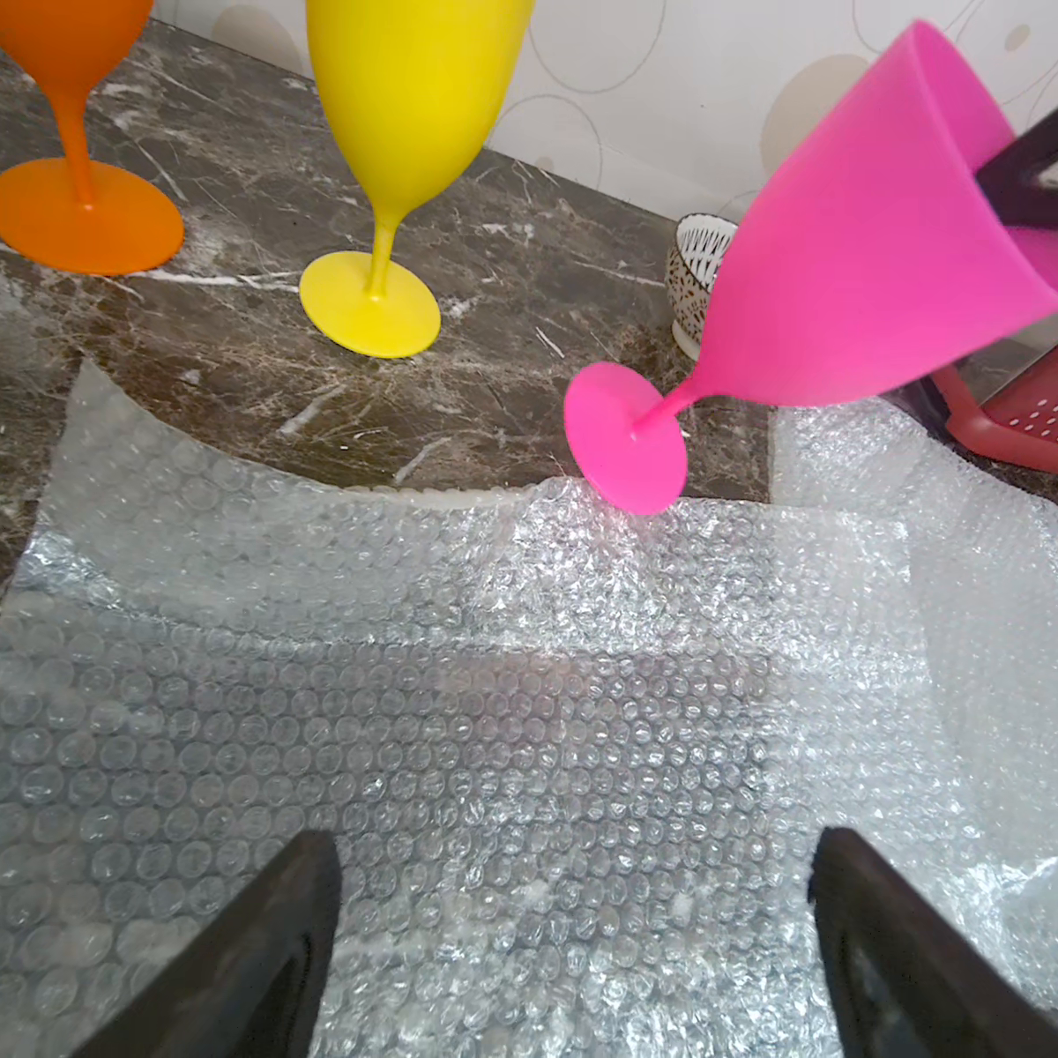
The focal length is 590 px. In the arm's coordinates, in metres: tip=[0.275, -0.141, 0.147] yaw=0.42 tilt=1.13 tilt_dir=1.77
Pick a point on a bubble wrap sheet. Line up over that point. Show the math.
Bubble wrap sheet: pixel (577, 707)
Where the gripper would land: (400, 923)
Error right in the picture ≈ 0.065 m
Error up in the picture ≈ 0.077 m
Picture right, in the arm's axes = (cos(yaw), sin(yaw)) = (cos(0.42), sin(0.42)) = (0.913, 0.408)
Picture up, in the arm's axes = (-sin(yaw), cos(yaw)) = (-0.408, 0.913)
Move = error right * picture right + error up * picture up = 0.065 * (0.913, 0.408) + 0.077 * (-0.408, 0.913) = (0.028, 0.097) m
New position = tip + move = (0.275, -0.141) + (0.028, 0.097) = (0.303, -0.044) m
Length of the move = sqrt(0.028^2 + 0.097^2) = 0.101 m
Lined up before moving (within 0.02 m)? 0.101 >= 0.02, so no
